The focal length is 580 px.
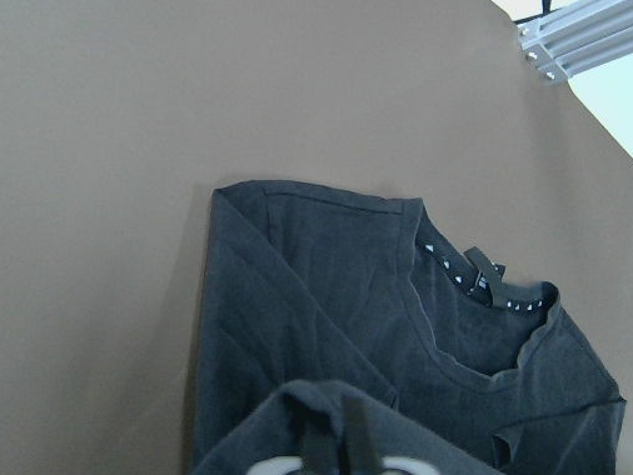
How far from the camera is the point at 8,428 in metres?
0.241

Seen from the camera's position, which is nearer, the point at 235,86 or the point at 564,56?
the point at 235,86

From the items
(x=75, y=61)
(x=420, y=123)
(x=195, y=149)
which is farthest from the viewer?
(x=420, y=123)

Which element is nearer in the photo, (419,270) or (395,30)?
(419,270)

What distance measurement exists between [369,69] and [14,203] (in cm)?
29.2

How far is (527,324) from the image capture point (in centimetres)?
49.6

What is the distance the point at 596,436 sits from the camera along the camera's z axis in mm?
509

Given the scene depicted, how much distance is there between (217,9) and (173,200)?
140 mm

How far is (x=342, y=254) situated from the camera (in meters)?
0.380

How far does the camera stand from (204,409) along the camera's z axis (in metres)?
0.293

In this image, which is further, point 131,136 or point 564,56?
point 564,56

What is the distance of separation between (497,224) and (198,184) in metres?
0.300

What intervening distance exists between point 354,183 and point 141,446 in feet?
0.749

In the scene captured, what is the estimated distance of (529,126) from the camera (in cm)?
60.2

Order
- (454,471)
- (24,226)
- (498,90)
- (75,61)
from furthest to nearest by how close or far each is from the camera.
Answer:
(498,90)
(75,61)
(24,226)
(454,471)

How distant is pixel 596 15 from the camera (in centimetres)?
56.5

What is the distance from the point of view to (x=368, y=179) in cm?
43.0

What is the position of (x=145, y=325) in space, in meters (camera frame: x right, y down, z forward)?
(-0.086, 0.044, 0.291)

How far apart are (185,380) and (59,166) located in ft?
0.411

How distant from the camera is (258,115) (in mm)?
375

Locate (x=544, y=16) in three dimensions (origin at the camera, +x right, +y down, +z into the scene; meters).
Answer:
(0.236, -0.229, 0.607)

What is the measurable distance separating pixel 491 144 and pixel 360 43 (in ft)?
0.556

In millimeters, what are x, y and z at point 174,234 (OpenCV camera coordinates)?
(-77, -2, 314)
